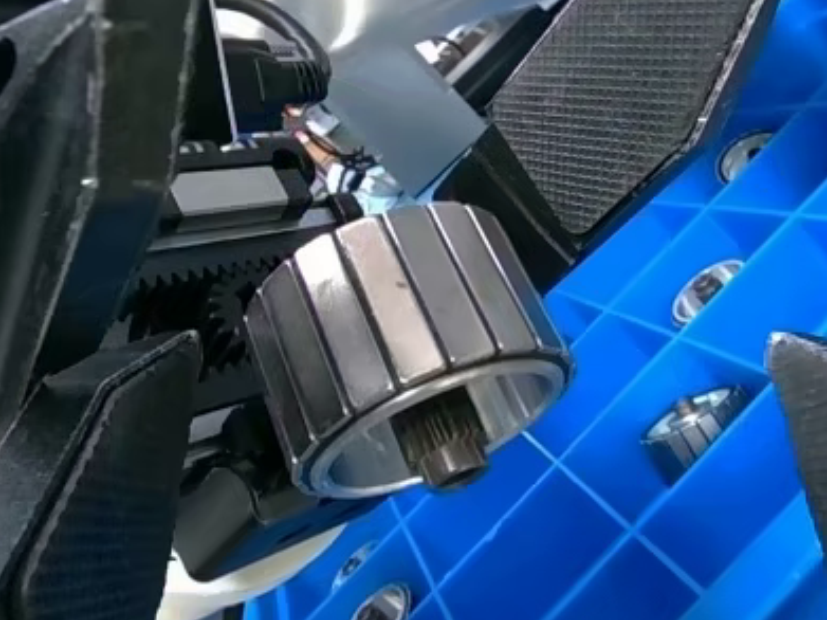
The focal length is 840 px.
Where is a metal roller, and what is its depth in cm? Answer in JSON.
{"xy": [407, 343], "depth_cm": 9.1}
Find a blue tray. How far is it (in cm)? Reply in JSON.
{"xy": [580, 614], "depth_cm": 21.8}
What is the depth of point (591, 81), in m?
0.111
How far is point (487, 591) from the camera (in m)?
0.265
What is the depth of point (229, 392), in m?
0.116
